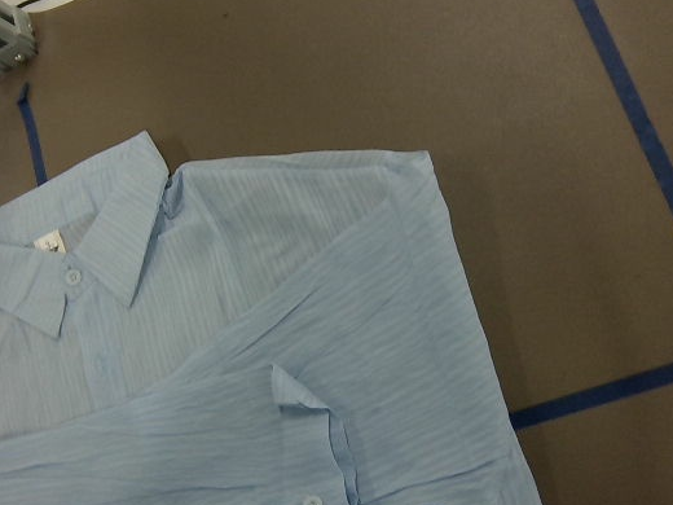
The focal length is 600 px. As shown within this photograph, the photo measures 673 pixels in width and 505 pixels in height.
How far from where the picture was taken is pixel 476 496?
32.5cm

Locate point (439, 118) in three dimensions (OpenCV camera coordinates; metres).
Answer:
(0.064, -0.083, 0.374)

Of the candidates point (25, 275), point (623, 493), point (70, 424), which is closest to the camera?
point (623, 493)

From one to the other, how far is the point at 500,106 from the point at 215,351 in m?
0.239

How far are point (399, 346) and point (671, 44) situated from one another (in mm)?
229

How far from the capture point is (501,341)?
0.344 m

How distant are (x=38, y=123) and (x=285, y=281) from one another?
0.832 feet

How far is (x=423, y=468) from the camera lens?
0.341 metres

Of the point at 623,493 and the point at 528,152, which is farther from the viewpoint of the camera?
the point at 528,152

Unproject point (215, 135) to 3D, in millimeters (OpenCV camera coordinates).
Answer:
(-86, -83, 424)

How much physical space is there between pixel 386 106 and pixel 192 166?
0.141m

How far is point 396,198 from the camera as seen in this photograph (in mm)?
359

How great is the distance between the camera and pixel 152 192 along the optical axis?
420mm

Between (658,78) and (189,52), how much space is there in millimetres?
310

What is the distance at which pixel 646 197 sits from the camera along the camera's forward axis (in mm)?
330

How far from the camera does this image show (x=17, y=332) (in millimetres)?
454

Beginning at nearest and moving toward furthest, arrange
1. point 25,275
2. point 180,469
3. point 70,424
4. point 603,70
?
point 603,70
point 180,469
point 70,424
point 25,275

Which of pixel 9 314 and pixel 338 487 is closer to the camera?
pixel 338 487

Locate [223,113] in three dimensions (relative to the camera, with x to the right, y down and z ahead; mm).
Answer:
(-80, -98, 424)

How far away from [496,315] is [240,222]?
0.583 ft

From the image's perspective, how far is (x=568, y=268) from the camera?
0.337 m

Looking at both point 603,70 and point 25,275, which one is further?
point 25,275

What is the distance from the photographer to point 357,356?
366 mm
